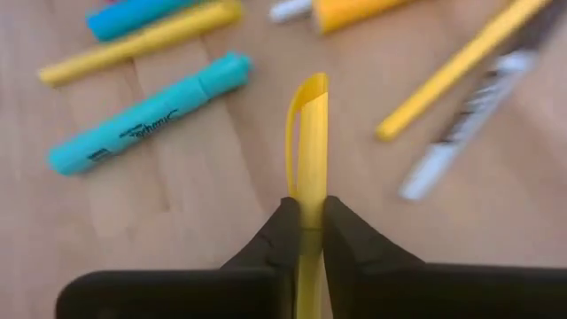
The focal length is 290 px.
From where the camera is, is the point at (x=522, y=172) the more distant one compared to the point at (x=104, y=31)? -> no
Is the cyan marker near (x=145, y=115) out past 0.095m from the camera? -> yes
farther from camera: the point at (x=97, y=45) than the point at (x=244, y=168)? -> yes
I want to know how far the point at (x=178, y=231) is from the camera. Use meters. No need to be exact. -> 0.15
